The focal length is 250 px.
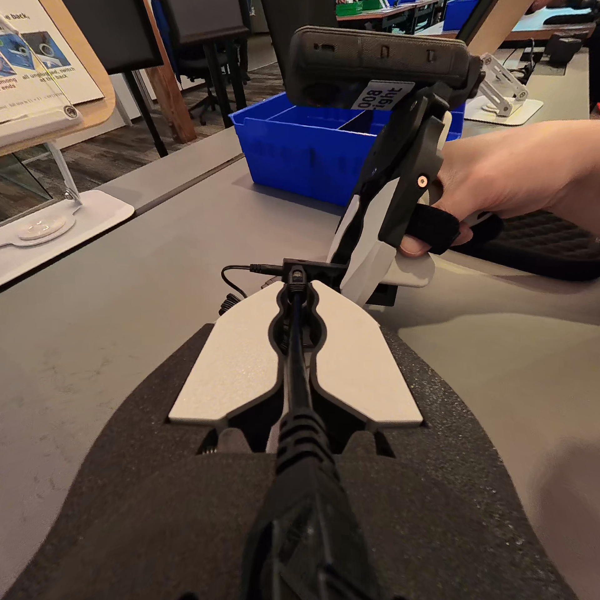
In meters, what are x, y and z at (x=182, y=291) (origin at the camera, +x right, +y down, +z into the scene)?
(-0.135, -0.009, 0.288)

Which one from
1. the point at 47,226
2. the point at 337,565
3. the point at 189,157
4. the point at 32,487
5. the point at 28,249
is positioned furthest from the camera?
the point at 189,157

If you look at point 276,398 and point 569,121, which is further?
point 569,121

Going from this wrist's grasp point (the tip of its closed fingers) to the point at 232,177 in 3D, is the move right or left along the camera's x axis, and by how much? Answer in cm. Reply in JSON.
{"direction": "left", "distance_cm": 12.7}

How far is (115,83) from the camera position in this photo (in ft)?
10.070

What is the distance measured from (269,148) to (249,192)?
0.082 meters

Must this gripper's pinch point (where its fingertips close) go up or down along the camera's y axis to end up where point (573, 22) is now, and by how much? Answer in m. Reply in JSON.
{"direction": "up", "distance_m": 1.267}

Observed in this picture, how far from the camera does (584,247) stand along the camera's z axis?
10.26 inches

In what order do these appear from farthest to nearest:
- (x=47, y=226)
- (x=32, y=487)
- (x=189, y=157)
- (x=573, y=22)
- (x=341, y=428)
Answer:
(x=573, y=22) > (x=189, y=157) > (x=47, y=226) > (x=32, y=487) > (x=341, y=428)

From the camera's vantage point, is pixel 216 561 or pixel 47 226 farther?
pixel 47 226

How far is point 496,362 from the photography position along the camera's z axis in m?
0.209

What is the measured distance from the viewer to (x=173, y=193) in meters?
0.450

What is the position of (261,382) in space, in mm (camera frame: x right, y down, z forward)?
(-11, 24, 73)

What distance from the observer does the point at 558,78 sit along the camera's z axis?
2.732 feet

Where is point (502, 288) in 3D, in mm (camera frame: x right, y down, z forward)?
(208, -12, 258)

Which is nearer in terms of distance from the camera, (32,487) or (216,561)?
(216,561)

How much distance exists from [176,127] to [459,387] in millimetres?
3356

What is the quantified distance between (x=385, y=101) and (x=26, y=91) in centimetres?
38.3

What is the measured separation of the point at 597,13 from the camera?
45.09 inches

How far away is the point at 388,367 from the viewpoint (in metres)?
0.079

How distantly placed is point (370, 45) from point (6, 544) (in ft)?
1.226

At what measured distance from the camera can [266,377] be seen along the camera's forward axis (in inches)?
2.93

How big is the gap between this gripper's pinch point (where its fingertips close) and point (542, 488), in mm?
195

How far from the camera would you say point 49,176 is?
8.067ft

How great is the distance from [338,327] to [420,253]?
101 mm

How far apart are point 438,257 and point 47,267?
1.641 feet

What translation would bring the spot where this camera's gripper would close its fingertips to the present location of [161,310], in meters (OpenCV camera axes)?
(-0.149, 0.020, 0.127)
